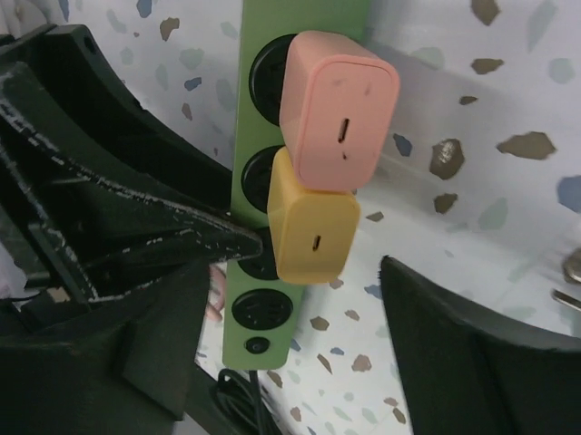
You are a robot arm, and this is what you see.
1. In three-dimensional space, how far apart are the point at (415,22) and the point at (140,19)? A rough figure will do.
17 cm
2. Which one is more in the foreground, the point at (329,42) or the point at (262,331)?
The point at (329,42)
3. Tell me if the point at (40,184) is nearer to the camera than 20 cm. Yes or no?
Yes
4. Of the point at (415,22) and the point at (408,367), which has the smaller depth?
The point at (408,367)
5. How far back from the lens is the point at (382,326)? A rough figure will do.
22 cm
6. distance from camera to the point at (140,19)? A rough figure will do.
22 cm
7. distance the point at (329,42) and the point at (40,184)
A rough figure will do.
11 cm
